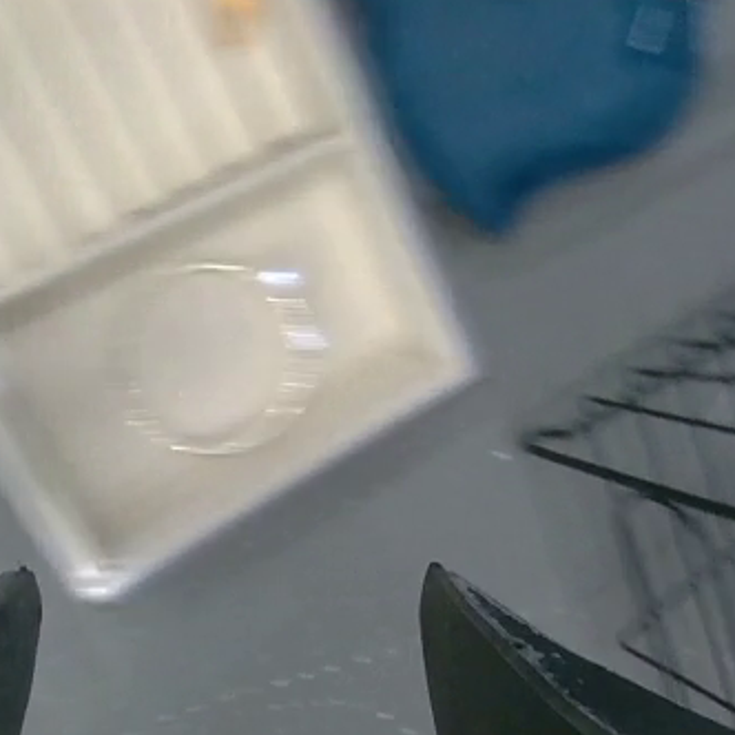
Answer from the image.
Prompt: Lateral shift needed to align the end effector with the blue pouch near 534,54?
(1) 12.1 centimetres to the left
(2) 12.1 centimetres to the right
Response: 2

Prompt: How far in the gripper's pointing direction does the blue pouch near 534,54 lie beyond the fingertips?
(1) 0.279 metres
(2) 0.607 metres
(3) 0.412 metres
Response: 1

